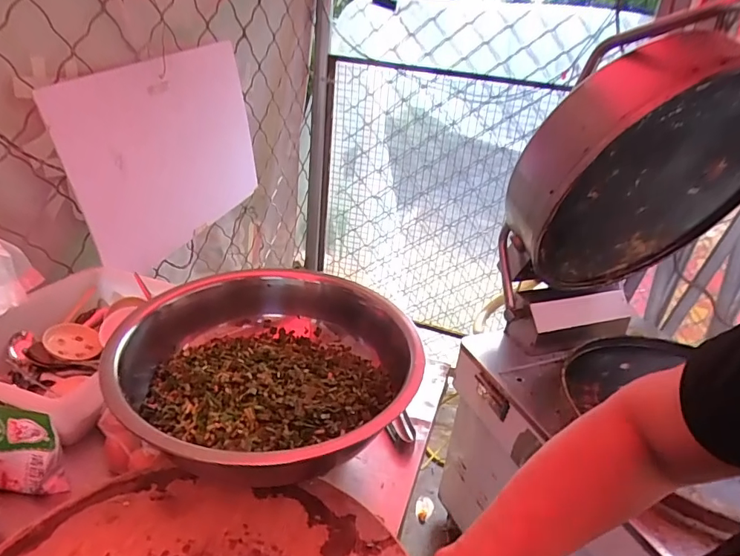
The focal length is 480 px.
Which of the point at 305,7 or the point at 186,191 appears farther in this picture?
the point at 305,7

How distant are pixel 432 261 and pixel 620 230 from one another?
2.774ft

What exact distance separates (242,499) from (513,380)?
0.76 m

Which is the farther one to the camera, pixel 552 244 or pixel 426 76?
pixel 426 76

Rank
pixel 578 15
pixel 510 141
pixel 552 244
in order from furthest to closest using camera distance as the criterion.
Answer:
pixel 510 141
pixel 578 15
pixel 552 244

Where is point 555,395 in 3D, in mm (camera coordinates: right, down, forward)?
(434, 274, 1123)

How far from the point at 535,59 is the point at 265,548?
4.215ft

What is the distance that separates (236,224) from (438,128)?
76.1 cm

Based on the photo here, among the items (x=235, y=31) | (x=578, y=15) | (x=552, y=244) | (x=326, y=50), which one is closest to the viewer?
(x=552, y=244)

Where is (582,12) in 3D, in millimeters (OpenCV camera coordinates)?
(535, -670, 1209)

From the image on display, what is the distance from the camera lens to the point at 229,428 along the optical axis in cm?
57.7

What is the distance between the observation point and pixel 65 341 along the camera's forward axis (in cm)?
86.8

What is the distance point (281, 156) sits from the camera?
1.65 meters

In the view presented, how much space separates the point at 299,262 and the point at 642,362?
4.266 ft

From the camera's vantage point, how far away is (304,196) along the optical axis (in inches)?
75.06

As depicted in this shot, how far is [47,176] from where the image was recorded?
0.92 meters

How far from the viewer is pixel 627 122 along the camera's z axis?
0.79m

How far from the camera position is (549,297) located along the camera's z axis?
124.3 centimetres

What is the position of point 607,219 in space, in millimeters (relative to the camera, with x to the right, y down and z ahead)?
(515, -127, 1040)

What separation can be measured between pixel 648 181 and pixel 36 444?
1.12m

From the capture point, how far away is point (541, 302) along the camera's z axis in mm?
1234

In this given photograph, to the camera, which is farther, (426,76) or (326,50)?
(326,50)

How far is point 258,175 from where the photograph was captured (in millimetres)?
1579
